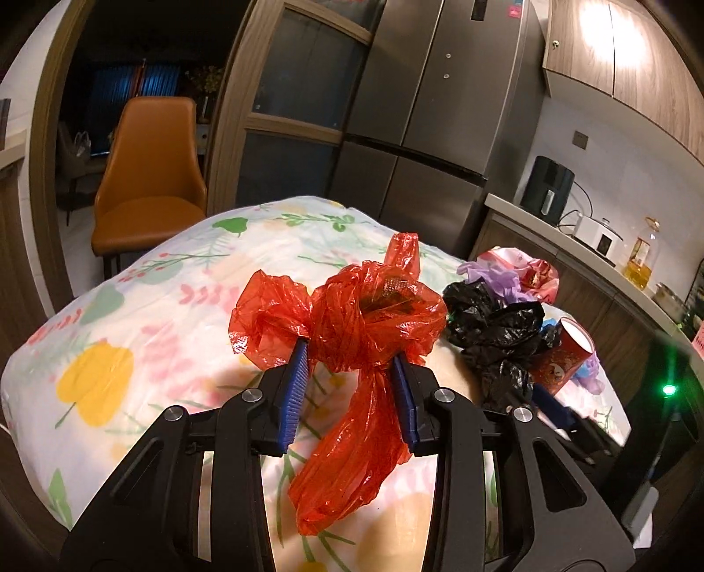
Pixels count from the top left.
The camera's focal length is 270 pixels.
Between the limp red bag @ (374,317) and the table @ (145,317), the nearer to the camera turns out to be the limp red bag.
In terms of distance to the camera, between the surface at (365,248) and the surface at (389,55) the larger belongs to the surface at (389,55).
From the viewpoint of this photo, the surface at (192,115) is 34 inches away.
